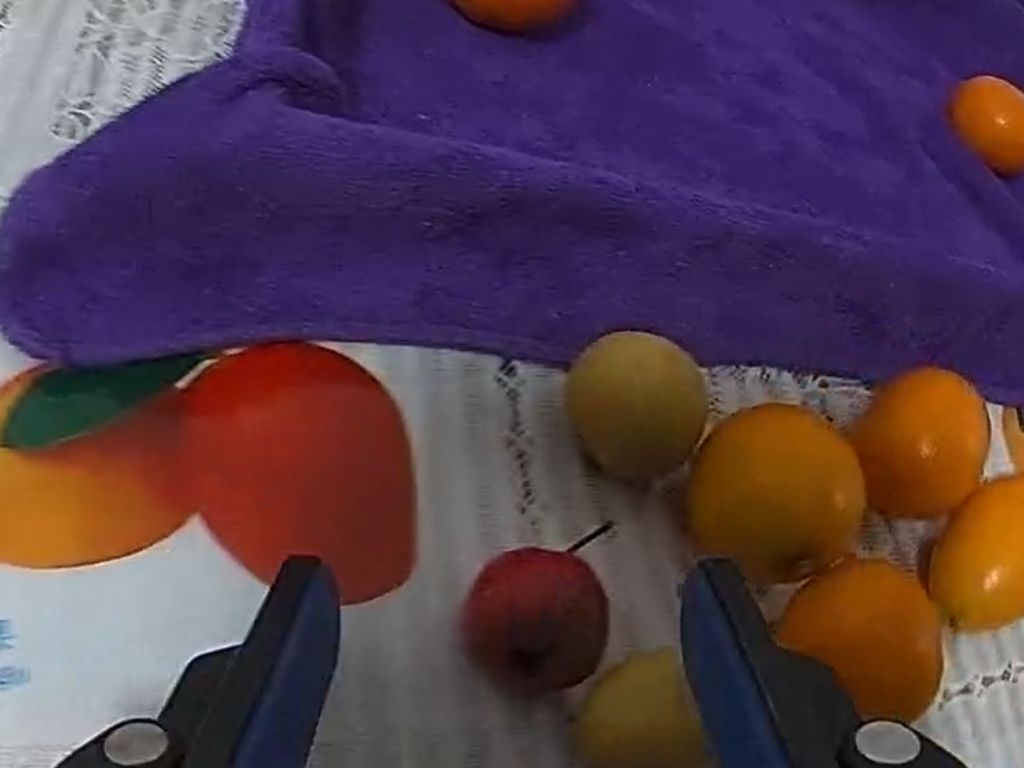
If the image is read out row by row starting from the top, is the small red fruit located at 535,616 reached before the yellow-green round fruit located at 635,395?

no

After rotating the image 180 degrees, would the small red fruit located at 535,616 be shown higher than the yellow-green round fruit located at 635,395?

yes

